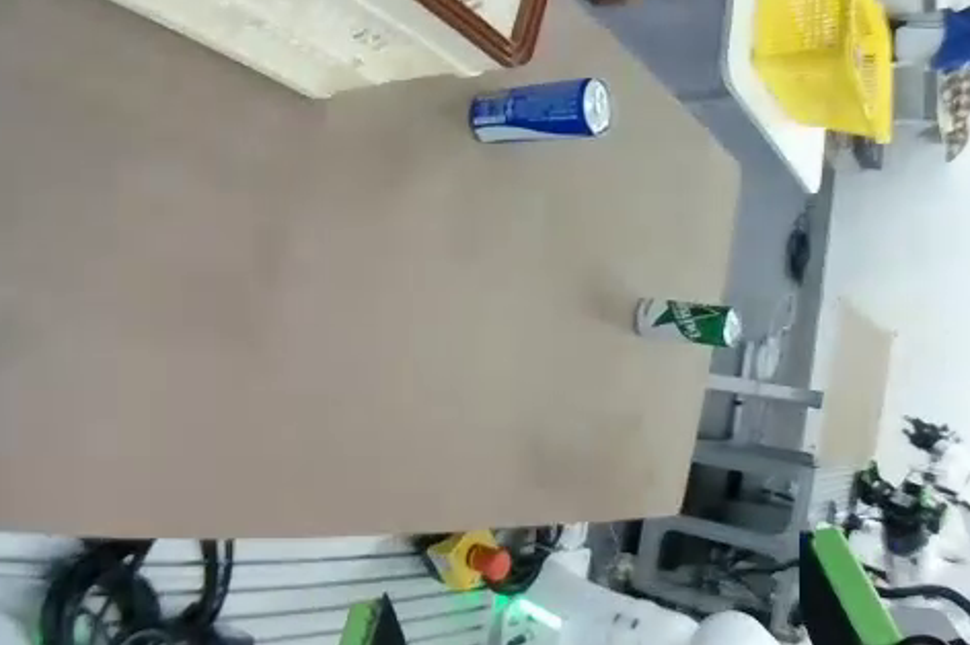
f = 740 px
What is the distance between the blue can at [560, 109] and the green can at [660, 319], measured point to point?
=> That's roughly 404 millimetres.
Could you tell me the width of the blue can at [560, 109]?
=> 48 millimetres, roughly.
I want to know how far the blue can at [560, 109] is from the camera.
=> Maybe 617 millimetres.
Check which of the basket at [821, 56] and the green can at [660, 319] is farther from the camera.
=> The basket is farther.
